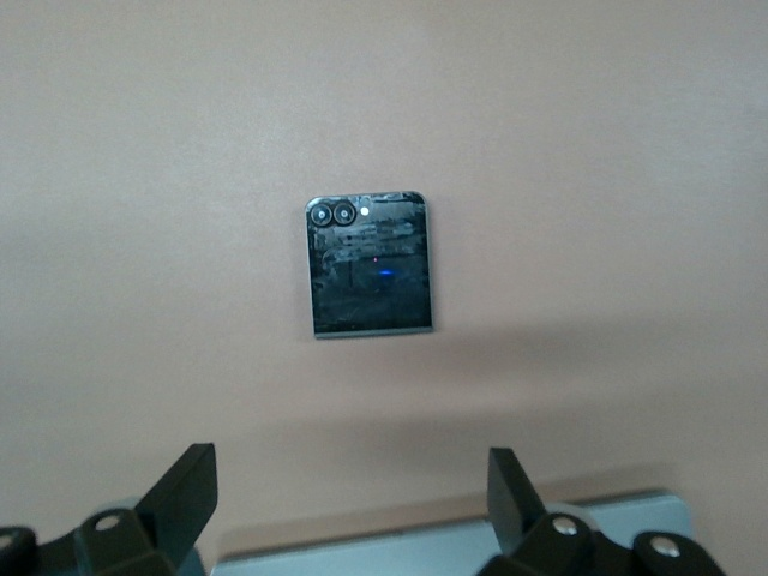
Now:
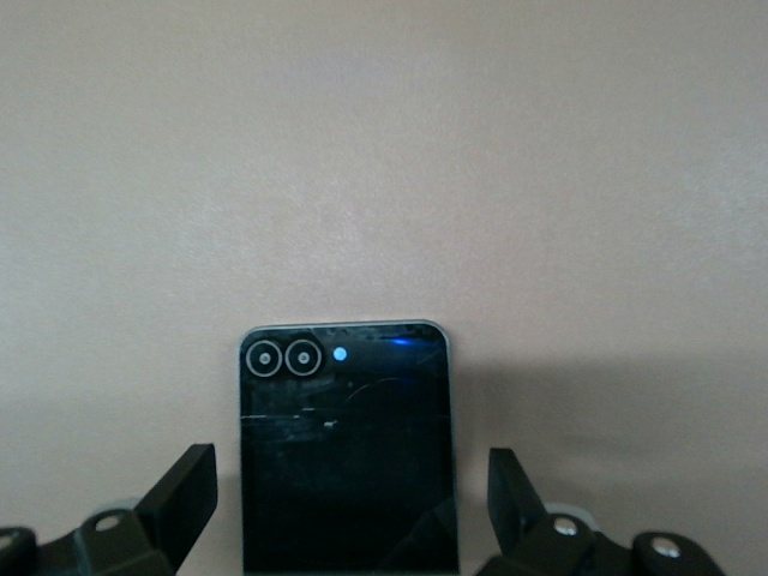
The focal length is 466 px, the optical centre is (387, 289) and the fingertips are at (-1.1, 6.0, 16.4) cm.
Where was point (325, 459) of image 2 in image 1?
[358, 270]
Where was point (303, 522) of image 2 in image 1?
[346, 309]
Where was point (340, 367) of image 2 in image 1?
[365, 219]
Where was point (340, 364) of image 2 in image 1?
[365, 217]
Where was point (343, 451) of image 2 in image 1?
[369, 266]
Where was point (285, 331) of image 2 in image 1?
[332, 199]
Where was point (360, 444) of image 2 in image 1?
[378, 263]
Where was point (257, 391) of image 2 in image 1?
[317, 234]
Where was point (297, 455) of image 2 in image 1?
[342, 271]
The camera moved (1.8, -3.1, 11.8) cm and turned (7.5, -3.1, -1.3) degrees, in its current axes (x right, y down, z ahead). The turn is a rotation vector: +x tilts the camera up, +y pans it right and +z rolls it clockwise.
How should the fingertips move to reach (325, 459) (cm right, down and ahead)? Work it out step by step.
Same point in image 1: (358, 270)
Lens distortion: small
Without the rotation = (358, 270) rotated by (-7.5, 3.1, 1.3) degrees = (383, 331)
Parallax in y = 331 - 459 = -128 px
Pixels from centre = 331 - 289 = 42 px
Depth = (focal length * move down - pixels from centre * move ahead) / parallax = (466 * (-3.1) - 42 * 11.8) / (-128) = (-1444.6 - 495.6) / (-128) = -1940.2 / (-128) = 15.2 cm
Right of the camera = (x - centre x) * depth / focal length = (325 - 387) * 15.2 / 466 = -2.0 cm
Down from the camera = (y - centre y) * depth / focal length = (459 - 289) * 15.2 / 466 = 5.5 cm
Offset = (right, down, depth) - fingertips = (-2.0, 5.5, 15.2) - (-1.1, 6.0, 16.4) = (-0.9, -0.5, -1.2) cm
Is that point where the fingertips would close? yes
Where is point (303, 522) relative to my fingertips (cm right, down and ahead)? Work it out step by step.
Same point in image 1: (346, 309)
Lens distortion: small
Without the rotation = (346, 309) rotated by (-7.5, 3.1, 1.3) degrees = (370, 370)
Parallax in y = 370 - 522 = -152 px
Pixels from centre = 370 - 289 = 81 px
Depth = (focal length * move down - pixels from centre * move ahead) / parallax = (466 * (-3.1) - 81 * 11.8) / (-152) = (-1444.6 - 955.8) / (-152) = -2400.4 / (-152) = 15.8 cm
Right of the camera = (x - centre x) * depth / focal length = (303 - 387) * 15.8 / 466 = -2.8 cm
Down from the camera = (y - centre y) * depth / focal length = (522 - 289) * 15.8 / 466 = 7.9 cm
Offset = (right, down, depth) - fingertips = (-2.8, 7.9, 15.8) - (-1.1, 6.0, 16.4) = (-1.7, 1.9, -0.6) cm
Is that point where the fingertips would close? no
